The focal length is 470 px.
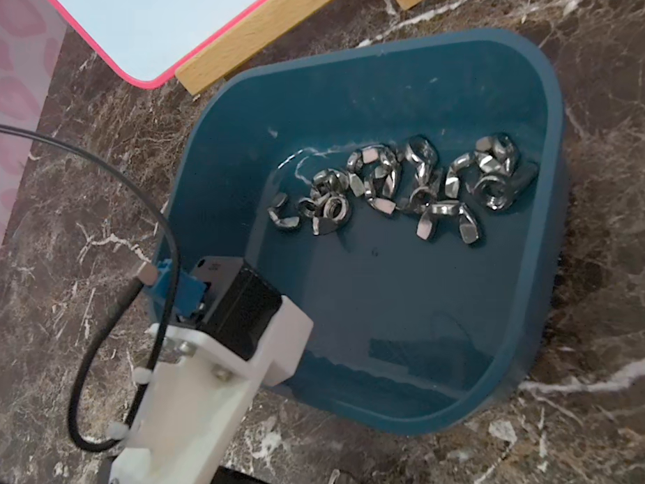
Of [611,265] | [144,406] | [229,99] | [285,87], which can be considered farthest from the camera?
[229,99]

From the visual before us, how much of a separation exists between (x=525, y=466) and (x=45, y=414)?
47.5 centimetres

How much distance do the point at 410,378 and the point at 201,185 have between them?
18.1 centimetres

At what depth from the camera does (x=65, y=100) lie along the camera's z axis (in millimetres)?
710

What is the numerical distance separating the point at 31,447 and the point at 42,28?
1.874ft

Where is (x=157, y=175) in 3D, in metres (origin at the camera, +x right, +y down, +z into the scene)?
(-0.151, -0.055, 0.496)

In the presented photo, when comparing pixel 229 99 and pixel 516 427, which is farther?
pixel 229 99

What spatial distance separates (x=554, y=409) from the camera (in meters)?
0.194

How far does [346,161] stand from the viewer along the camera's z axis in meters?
0.326

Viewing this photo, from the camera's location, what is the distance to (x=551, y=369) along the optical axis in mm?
200

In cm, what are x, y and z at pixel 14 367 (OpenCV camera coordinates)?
(-32.9, 13.3, 57.9)

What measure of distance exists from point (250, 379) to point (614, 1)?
9.91 inches

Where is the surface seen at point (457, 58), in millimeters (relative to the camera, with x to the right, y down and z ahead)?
(64, -79, 219)

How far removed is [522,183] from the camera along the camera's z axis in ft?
0.754

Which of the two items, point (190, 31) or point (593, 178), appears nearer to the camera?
point (593, 178)

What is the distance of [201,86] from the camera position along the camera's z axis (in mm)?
387

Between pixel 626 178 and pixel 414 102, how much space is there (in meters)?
0.117

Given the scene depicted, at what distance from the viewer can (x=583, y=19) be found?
0.245 m

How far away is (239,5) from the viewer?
35.8cm

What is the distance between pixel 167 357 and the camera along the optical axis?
0.627 feet

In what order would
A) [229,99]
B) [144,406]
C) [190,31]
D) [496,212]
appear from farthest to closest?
1. [190,31]
2. [229,99]
3. [496,212]
4. [144,406]

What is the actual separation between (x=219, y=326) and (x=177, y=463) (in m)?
0.046

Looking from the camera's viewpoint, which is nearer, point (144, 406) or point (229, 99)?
point (144, 406)
